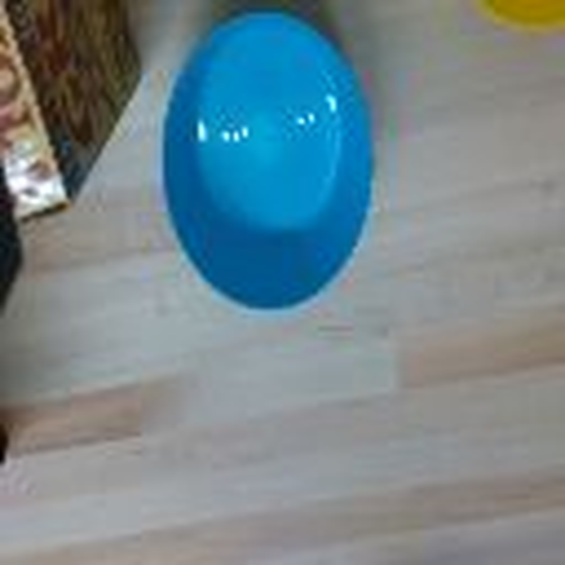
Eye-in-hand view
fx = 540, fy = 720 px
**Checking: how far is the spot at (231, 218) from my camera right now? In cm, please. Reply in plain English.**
I'd say 36.6 centimetres.

